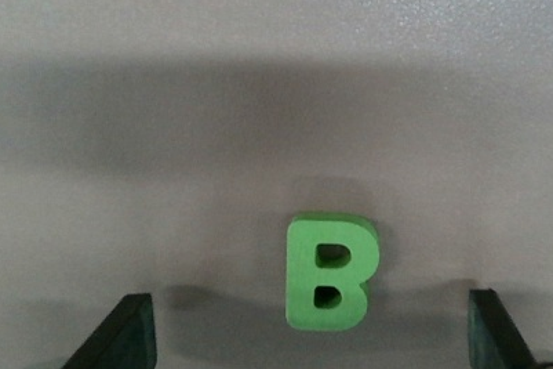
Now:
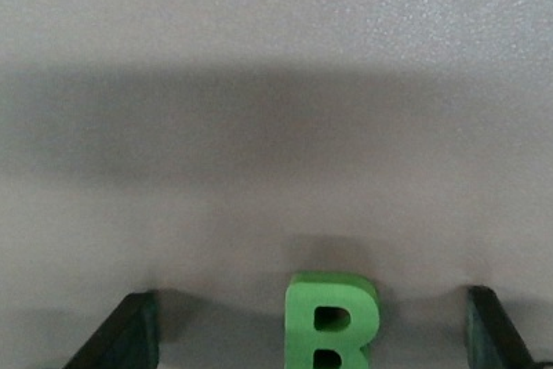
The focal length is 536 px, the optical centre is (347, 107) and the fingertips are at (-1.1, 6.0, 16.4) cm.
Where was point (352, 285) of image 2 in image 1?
[353, 223]
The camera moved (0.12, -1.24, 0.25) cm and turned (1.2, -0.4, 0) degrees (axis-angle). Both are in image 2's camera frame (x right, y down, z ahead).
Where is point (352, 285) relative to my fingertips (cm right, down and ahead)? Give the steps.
Match in image 1: (353, 223)
Lens distortion: small
With the camera's turn undone = (353, 223) rotated by (-1.2, 0.4, 0) degrees = (357, 235)
Shift in y = 235 - 285 = -50 px
Pixels from centre = 235 - 107 = 128 px
Depth = (focal length × move down - pixels from centre × move ahead) / shift = (536 × (-1.24) - 128 × 0.25) / (-50) = (-664.64 - 32) / (-50) = -696.64 / (-50) = 13.9 cm
Right of the camera = (x - centre x) × depth / focal length = (352 - 347) × 13.9 / 536 = 0.1 cm
Down from the camera = (y - centre y) × depth / focal length = (285 - 107) × 13.9 / 536 = 4.6 cm
From the fingertips = (right, down, depth) - fingertips = (0.1, 4.6, 13.9) - (-1.1, 6.0, 16.4) = (1.2, -1.4, -2.5) cm
If I closed now, would that point be between the fingertips? maybe
